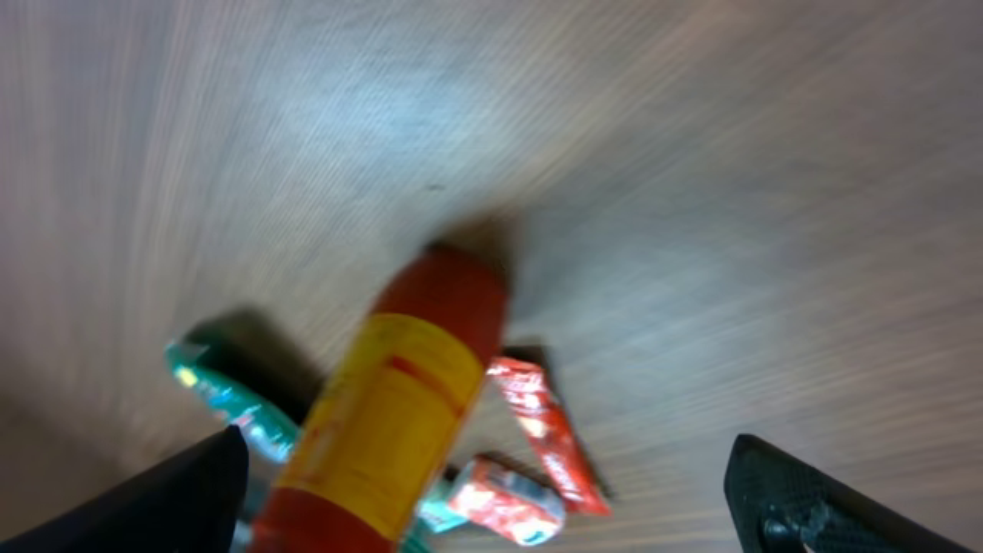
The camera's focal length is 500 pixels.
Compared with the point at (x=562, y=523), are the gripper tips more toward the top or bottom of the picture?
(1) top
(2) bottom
1
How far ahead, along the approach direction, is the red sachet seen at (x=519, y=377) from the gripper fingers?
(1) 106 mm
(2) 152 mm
2
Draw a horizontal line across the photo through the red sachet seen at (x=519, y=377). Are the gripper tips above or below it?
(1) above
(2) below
2
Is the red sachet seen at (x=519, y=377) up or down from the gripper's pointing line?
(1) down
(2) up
1
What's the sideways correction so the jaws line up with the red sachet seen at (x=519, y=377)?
Right: 17 mm.
